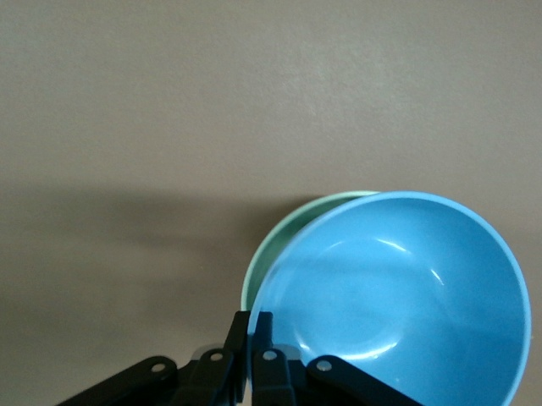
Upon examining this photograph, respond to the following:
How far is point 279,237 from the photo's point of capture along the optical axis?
18.4 cm

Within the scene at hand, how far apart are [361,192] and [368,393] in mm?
142

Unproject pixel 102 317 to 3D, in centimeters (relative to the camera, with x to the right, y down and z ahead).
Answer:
(-12.5, 8.1, 23.9)

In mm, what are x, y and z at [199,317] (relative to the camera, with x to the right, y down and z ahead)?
(-55, 83, 244)

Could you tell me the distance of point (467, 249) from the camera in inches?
5.97

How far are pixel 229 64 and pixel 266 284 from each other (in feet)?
0.482

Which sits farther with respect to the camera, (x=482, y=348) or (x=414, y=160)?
(x=414, y=160)

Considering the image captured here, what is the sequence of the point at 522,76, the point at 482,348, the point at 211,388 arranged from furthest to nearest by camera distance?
1. the point at 522,76
2. the point at 482,348
3. the point at 211,388

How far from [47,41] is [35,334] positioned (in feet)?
0.664

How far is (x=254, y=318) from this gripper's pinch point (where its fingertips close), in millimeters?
26

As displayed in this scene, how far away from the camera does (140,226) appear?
0.748 ft

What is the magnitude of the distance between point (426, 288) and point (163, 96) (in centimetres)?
19.4

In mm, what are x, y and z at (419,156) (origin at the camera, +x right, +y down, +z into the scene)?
(104, -36, 233)

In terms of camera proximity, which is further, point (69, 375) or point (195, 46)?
point (69, 375)

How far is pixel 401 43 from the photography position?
21.8cm

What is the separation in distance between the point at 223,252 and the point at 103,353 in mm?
120

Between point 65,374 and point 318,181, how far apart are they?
23.8 cm

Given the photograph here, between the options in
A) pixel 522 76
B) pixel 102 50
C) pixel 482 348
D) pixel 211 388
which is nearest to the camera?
pixel 211 388

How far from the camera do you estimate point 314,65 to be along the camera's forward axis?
0.216 m

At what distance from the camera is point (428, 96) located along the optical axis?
0.739 feet

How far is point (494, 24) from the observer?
22.0cm

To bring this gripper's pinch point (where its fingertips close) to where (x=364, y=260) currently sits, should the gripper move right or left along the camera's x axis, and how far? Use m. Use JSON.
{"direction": "right", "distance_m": 0.057}

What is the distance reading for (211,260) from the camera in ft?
0.775

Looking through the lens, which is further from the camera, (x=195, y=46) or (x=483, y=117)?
(x=483, y=117)

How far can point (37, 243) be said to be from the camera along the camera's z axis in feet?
0.738

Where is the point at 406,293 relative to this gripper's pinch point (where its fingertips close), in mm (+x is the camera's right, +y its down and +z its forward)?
(80, -16, 7)

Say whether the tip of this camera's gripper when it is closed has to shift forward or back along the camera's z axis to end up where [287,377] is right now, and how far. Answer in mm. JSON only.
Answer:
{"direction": "back", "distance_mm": 63}
